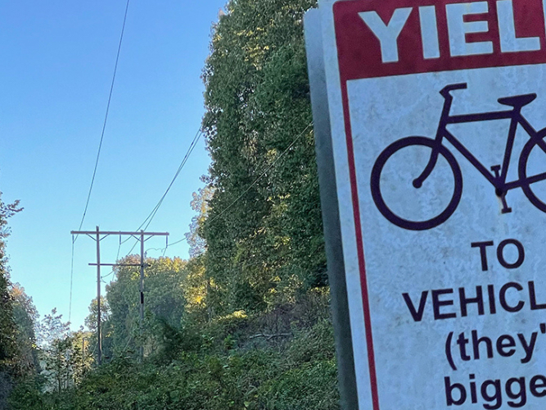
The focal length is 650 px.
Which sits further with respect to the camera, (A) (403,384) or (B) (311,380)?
(B) (311,380)

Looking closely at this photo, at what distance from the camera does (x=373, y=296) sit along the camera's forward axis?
1411 millimetres

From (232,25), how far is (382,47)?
814 inches

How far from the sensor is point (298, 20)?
1821 centimetres

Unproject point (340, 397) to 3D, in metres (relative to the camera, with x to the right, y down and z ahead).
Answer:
(0.15, 0.43, 1.48)

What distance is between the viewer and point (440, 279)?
140cm

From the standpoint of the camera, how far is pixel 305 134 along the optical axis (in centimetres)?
1530

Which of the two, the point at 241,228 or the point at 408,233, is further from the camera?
the point at 241,228

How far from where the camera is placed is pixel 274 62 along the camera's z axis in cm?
1556

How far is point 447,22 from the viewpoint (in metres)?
1.43

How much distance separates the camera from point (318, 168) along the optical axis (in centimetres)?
149

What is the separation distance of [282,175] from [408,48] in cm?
1486

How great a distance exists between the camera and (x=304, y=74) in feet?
47.9

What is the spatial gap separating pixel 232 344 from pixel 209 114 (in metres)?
10.1

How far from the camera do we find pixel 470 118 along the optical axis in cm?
143

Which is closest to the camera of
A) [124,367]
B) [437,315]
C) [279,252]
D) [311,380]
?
[437,315]

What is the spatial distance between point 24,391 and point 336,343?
17571mm

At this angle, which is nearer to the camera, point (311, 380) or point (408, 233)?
point (408, 233)

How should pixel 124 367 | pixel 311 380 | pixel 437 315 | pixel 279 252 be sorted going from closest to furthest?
1. pixel 437 315
2. pixel 311 380
3. pixel 124 367
4. pixel 279 252

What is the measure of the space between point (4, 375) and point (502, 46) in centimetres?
1843

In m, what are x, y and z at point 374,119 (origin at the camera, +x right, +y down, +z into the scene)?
(0.22, -0.19, 1.44)

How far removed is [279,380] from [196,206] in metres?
30.3

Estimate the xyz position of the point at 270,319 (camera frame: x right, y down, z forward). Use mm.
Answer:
(-70, 3257, 18626)
